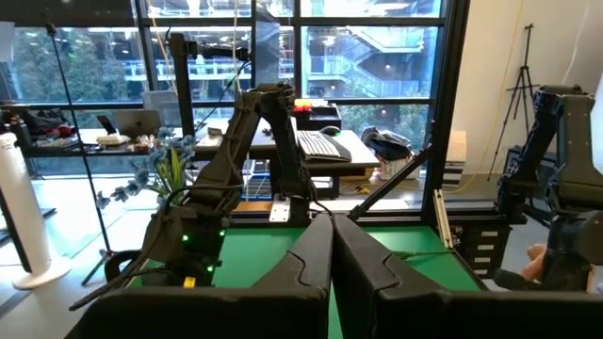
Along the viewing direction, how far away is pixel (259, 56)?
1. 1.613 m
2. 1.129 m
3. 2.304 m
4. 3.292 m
2.
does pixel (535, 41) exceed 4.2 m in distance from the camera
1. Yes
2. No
2.
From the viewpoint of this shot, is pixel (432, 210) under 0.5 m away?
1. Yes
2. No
2.
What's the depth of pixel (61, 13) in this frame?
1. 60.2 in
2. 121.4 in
2.
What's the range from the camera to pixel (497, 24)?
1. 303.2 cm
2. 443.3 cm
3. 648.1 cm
1.
